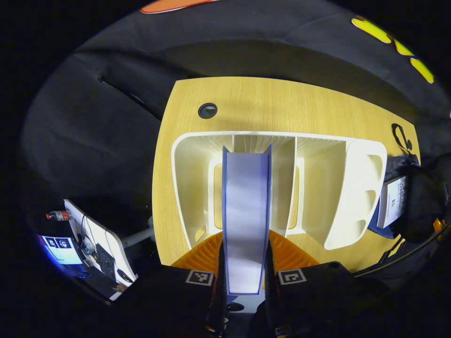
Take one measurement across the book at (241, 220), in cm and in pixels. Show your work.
Actual size ~ 3.9 cm
Opposite edges: (222, 220), (269, 221)
Size in the image = sqrt((269 - 222)**2 + (221 - 220)**2) = 47 px
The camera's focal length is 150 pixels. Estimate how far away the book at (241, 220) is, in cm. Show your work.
Distance from the camera = focal length * actual size / size in the image = 150 * 3.9 / 47 = 12.4 cm
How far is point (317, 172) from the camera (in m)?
0.291
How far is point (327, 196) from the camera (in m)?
0.242
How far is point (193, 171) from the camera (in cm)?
25.2
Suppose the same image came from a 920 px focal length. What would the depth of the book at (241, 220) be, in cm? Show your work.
Distance from the camera = focal length * actual size / size in the image = 920 * 3.9 / 47 = 76.3 cm
